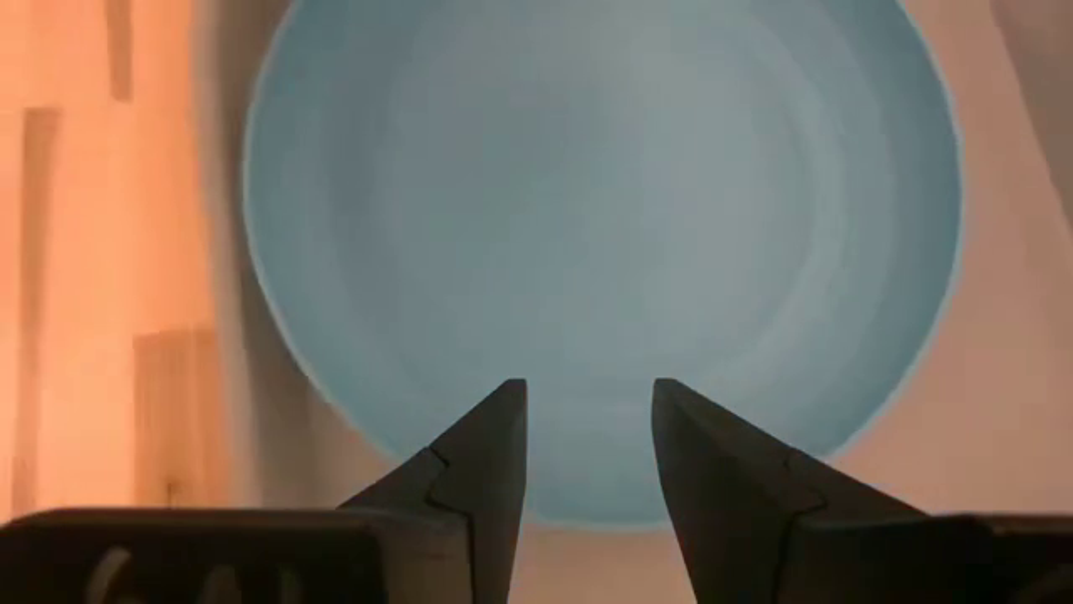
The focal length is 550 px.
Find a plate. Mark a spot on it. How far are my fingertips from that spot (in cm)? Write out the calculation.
Where the fingertips would meet: pixel (590, 400), depth ~ 10.9 cm
Plate: pixel (606, 218), depth ~ 21.8 cm
Forward = object depth - fingertip depth = 21.8 - 10.9 = 10.9 cm
Right of the fingertips ~ 1.7 cm
Down from the fingertips ~ -5.4 cm
Distance = sqrt(forward**2 + right**2 + down**2) = sqrt(10.9**2 + 1.7**2 + (-5.4)**2) = 12.3 cm
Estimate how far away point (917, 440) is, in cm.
20.8
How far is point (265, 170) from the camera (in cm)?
18.6
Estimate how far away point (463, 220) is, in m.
0.22
